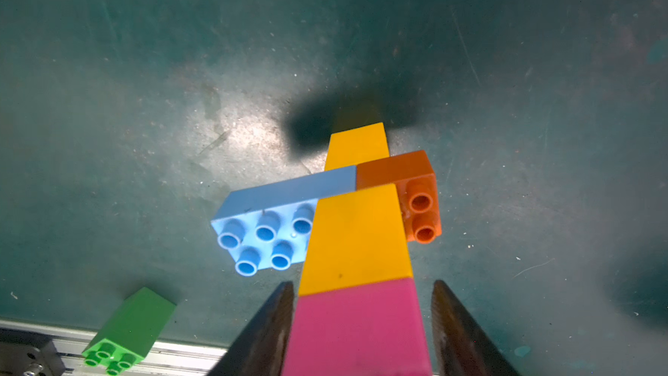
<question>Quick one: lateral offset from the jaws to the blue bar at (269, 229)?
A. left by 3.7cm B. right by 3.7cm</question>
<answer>A. left by 3.7cm</answer>
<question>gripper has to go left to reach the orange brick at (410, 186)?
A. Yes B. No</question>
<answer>B. No</answer>
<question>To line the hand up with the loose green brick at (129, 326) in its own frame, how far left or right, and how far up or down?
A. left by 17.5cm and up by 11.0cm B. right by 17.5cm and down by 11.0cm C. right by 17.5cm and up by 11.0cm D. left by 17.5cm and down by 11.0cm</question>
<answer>D. left by 17.5cm and down by 11.0cm</answer>
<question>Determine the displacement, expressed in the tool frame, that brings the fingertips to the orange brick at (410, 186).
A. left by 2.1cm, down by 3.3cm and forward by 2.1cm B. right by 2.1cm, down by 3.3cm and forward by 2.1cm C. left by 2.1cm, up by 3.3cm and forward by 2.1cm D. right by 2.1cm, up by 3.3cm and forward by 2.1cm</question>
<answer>D. right by 2.1cm, up by 3.3cm and forward by 2.1cm</answer>
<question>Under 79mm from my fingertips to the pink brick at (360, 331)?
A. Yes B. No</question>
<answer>A. Yes</answer>
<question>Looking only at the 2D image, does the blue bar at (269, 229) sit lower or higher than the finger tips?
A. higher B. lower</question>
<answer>A. higher</answer>
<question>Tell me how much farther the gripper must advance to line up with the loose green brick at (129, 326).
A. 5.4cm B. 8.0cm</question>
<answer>A. 5.4cm</answer>
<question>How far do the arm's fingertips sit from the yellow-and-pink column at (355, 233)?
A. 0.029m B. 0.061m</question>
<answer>A. 0.029m</answer>
